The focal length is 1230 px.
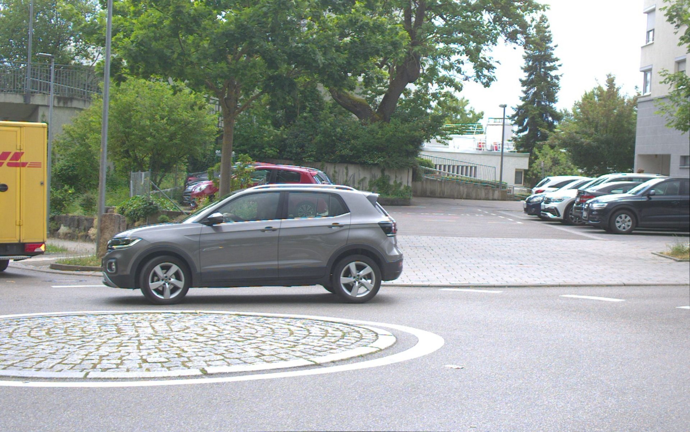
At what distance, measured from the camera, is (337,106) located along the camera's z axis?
53.9 metres

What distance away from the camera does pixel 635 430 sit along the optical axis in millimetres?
7878

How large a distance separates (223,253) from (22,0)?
4688 cm

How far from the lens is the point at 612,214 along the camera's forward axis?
33.4 metres

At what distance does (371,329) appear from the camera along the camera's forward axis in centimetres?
1297

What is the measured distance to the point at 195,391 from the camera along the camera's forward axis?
918 centimetres

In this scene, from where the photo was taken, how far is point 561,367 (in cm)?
1060

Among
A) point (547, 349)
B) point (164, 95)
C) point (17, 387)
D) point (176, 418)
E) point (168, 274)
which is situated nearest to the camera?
point (176, 418)

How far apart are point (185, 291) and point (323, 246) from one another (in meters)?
1.89

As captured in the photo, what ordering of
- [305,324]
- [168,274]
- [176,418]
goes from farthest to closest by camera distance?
[168,274] > [305,324] > [176,418]

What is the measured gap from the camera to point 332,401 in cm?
874

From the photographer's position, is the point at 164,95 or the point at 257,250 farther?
the point at 164,95

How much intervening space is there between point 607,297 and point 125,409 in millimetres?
10453

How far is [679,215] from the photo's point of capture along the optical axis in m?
33.0

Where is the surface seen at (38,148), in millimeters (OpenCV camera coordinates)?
(-5249, -1087, 21271)

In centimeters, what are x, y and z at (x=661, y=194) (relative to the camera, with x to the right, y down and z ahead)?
(856, -45, 3302)

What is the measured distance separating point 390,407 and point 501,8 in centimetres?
4720

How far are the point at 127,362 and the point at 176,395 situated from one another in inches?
59.4

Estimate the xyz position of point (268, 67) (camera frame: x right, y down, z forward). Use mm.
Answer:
(-1695, -3277, 28219)

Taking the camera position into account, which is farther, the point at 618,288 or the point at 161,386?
the point at 618,288

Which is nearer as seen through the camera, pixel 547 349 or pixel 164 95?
pixel 547 349

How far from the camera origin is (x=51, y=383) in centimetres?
966

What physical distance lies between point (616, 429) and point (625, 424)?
100 millimetres
